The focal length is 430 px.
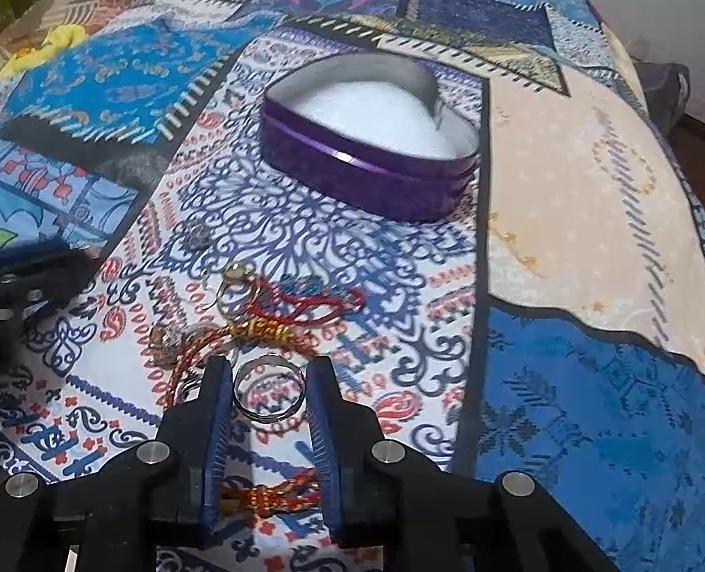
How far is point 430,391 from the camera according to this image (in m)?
0.133

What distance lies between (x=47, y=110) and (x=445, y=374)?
0.276m

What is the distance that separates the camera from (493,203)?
20.6 cm

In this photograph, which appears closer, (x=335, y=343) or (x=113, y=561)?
(x=113, y=561)

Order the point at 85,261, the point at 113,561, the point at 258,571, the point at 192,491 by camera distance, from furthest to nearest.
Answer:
the point at 85,261
the point at 258,571
the point at 192,491
the point at 113,561

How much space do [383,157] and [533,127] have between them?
0.493ft

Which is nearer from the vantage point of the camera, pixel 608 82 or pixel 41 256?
pixel 41 256

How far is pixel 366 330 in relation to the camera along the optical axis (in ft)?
0.482

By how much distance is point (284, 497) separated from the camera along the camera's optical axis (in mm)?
107

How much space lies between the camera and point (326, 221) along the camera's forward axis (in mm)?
176

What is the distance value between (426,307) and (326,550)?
8.9cm

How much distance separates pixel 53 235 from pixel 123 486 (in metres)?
0.161

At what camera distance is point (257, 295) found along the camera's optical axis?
153 millimetres

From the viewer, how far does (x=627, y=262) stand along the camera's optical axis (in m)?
0.192

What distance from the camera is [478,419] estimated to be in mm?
126

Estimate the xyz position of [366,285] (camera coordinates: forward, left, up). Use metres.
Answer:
(0.158, -0.005, 0.000)

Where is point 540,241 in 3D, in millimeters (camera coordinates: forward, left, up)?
(195, -93, 20)
